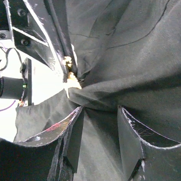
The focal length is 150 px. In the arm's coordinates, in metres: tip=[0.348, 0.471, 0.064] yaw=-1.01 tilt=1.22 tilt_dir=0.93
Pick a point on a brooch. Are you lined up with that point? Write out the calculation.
Brooch: pixel (70, 75)
Spot straight below the gripper: (123, 111)
Offset right in the image: about -0.008 m
Offset up in the image: about 0.030 m
Image right, in the arm's axes = (cos(yaw), sin(yaw)) = (cos(-1.01), sin(-1.01)) = (0.532, -0.847)
Image up, in the arm's axes = (-sin(yaw), cos(yaw)) = (0.847, 0.532)
Move = offset right * image right + offset up * image up = -0.008 * (0.532, -0.847) + 0.030 * (0.847, 0.532) = (0.021, 0.023) m
Target = tip + move = (0.348, 0.471) + (0.021, 0.023) = (0.369, 0.494) m
Length of the move = sqrt(0.021^2 + 0.023^2) = 0.031 m
Lined up (within 0.02 m)? 0.031 >= 0.02, so no
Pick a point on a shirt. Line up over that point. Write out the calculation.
Shirt: pixel (97, 99)
Spot straight below the gripper: (123, 111)
Offset right in the image: about -0.023 m
Offset up in the image: about 0.014 m
Image right, in the arm's axes = (cos(yaw), sin(yaw)) = (cos(-1.01), sin(-1.01)) = (0.532, -0.847)
Image up, in the arm's axes = (-sin(yaw), cos(yaw)) = (0.847, 0.532)
Move = offset right * image right + offset up * image up = -0.023 * (0.532, -0.847) + 0.014 * (0.847, 0.532) = (0.000, 0.027) m
Target = tip + move = (0.348, 0.471) + (0.000, 0.027) = (0.348, 0.498) m
Length of the move = sqrt(0.000^2 + 0.027^2) = 0.027 m
Already lined up (within 0.02 m)? 0.027 >= 0.02, so no
